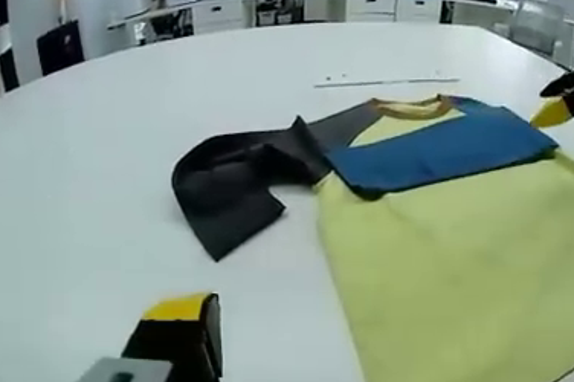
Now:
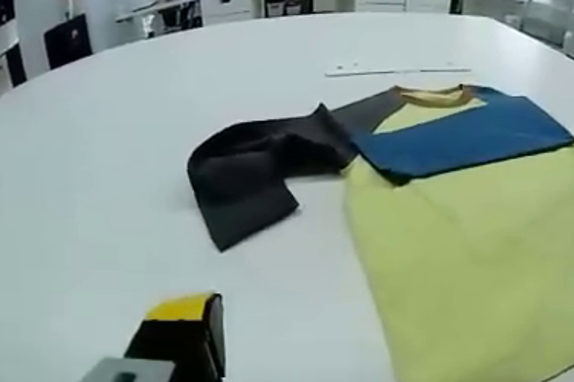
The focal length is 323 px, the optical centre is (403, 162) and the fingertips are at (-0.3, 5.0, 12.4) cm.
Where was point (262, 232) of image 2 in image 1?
[251, 239]
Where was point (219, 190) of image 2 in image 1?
[201, 204]
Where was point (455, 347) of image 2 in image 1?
[431, 366]
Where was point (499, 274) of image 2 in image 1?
[477, 289]
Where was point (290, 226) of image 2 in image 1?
[279, 231]
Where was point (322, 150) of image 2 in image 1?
[296, 164]
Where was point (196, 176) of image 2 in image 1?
[180, 190]
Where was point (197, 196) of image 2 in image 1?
[183, 207]
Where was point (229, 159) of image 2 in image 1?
[209, 172]
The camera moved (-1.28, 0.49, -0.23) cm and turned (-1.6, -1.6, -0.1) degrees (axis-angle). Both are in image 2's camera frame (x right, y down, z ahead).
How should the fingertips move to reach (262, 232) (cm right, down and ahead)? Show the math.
In image 1: (251, 239)
Lens distortion: too large to triangulate
Depth ≈ 26.8 cm
Right of the camera ≈ -12.8 cm
Down from the camera ≈ 6.3 cm
From the fingertips = (right, down, depth) − fingertips = (-12.8, 6.3, 26.8) − (-0.3, 5.0, 12.4) = (-12.5, 1.3, 14.4) cm
Between the fingers? no
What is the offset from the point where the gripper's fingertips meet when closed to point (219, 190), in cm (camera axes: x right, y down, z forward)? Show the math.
In image 1: (201, 204)
Lens distortion: too large to triangulate
Depth ≈ 27.9 cm
Right of the camera ≈ -18.1 cm
Down from the camera ≈ 2.7 cm
From the fingertips = (right, down, depth) − fingertips = (-18.1, 2.7, 27.9) − (-0.3, 5.0, 12.4) = (-17.8, -2.3, 15.5) cm
Between the fingers? no
